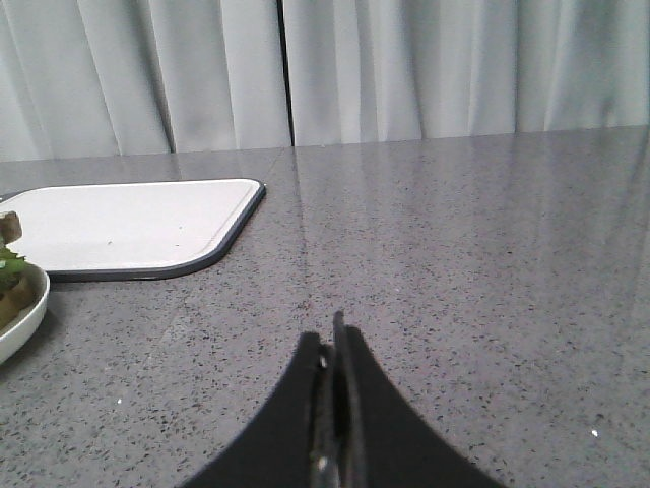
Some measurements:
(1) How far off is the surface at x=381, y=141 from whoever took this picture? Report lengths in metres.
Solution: ~0.759 m
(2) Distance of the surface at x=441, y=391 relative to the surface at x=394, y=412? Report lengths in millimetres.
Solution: ~182 mm
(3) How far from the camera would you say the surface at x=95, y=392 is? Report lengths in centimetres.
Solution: ~26.6 cm
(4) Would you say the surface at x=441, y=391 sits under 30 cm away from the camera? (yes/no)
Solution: Yes
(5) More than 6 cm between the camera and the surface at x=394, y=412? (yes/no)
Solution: Yes
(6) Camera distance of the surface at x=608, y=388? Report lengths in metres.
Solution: ~0.241 m
